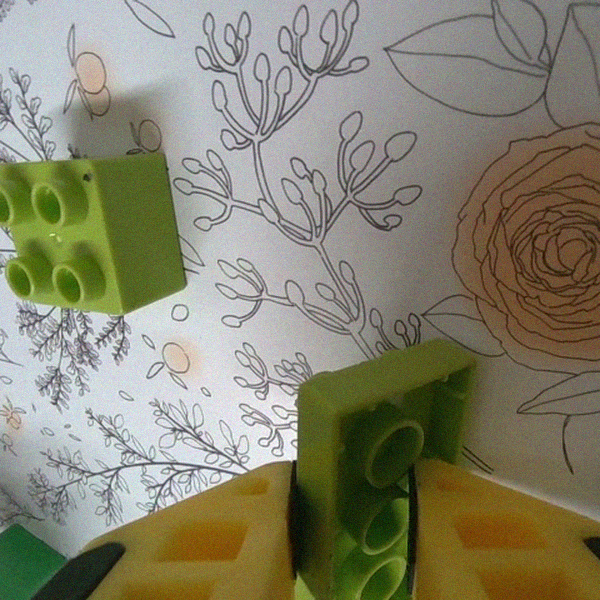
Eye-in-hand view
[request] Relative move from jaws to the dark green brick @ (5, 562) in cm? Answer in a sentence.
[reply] Expressed in the hand's own frame, the displacement to the dark green brick @ (5, 562) is 13.5 centimetres left, 10.3 centimetres down and 6.0 centimetres forward.
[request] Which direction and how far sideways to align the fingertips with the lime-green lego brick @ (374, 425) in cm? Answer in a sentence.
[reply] The sideways correction needed to align the end effector with the lime-green lego brick @ (374, 425) is 0.3 centimetres right.
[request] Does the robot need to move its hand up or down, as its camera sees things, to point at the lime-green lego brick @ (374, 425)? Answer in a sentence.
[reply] To be aimed dead at the lime-green lego brick @ (374, 425), I should move in my camera view up.
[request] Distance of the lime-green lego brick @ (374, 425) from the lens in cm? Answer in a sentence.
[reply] The depth of the lime-green lego brick @ (374, 425) is 7.7 centimetres.
